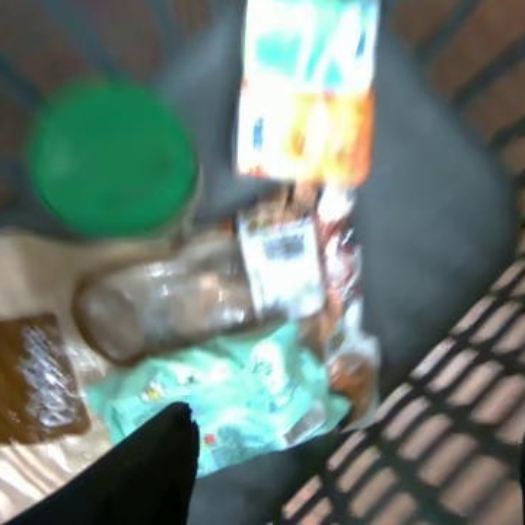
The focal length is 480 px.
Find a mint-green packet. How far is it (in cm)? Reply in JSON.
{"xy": [242, 401], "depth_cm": 24.3}
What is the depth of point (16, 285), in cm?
25.4
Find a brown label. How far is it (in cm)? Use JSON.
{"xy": [10, 371], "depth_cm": 24.8}
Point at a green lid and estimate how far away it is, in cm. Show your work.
Position in the image: (114, 153)
Opposite edges: (26, 158), (194, 158)
Apparent size = 194 - 26 = 168 px
True size ≈ 6.6 cm
Depth = focal length · true size / apparent size = 480 · 6.6 / 168 = 18.9 cm
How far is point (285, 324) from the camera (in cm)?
26.2
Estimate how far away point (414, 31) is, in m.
0.28
